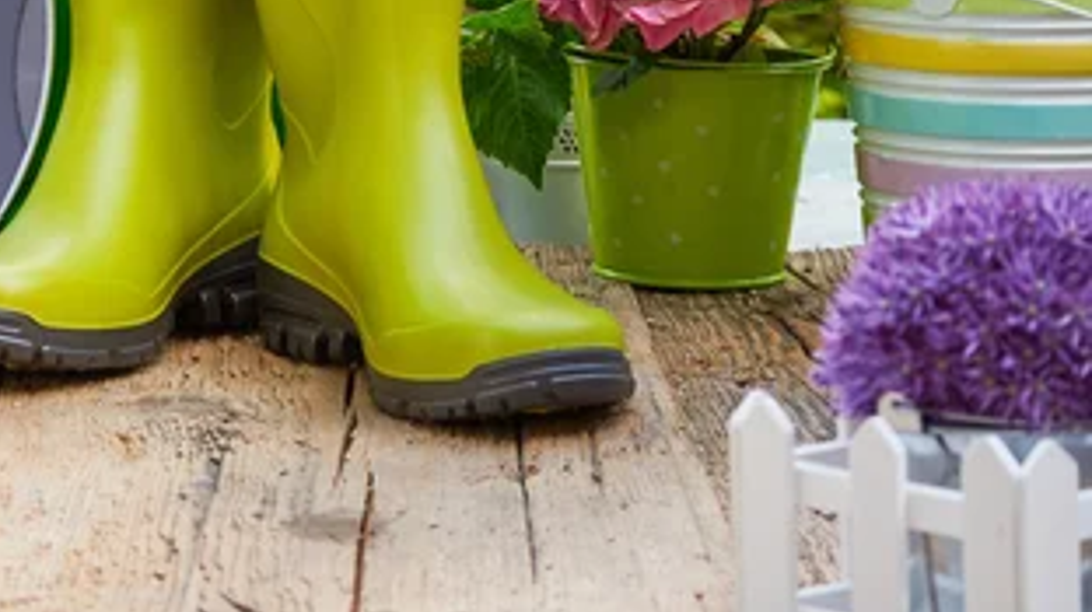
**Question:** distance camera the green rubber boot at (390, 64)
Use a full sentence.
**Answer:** The distance between the camera and the green rubber boot at (390, 64) comes out to 5.8 feet.

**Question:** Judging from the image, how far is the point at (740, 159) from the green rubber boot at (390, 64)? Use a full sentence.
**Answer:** The distance from the point at (740, 159) to the green rubber boot at (390, 64) is 0.7 feet.

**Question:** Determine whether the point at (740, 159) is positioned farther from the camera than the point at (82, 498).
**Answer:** yes

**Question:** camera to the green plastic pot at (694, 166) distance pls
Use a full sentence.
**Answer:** The range from the camera to the green plastic pot at (694, 166) is 6.3 feet.

